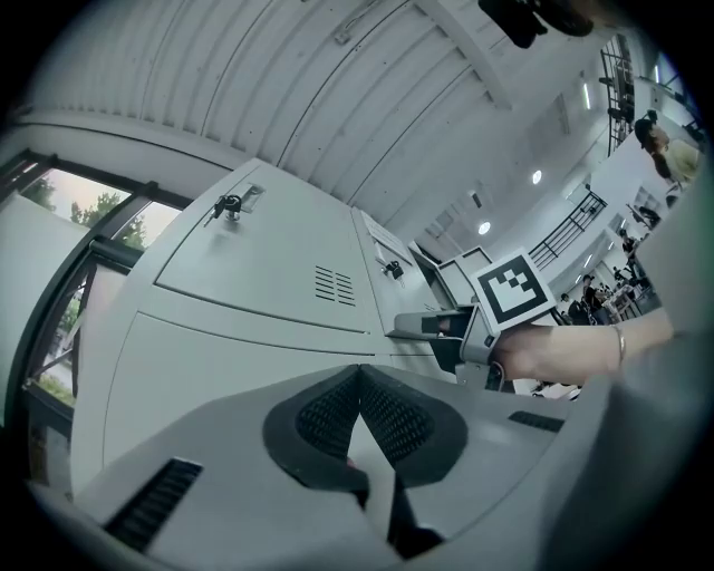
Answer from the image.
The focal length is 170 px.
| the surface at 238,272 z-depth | 17 cm |
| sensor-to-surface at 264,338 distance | 15 cm |
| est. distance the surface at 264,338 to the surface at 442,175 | 191 cm |
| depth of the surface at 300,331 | 18 cm |
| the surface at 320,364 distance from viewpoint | 17 cm |
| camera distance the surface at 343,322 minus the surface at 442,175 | -117 cm |
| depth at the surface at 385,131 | 114 cm |
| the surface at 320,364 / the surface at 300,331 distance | 4 cm |
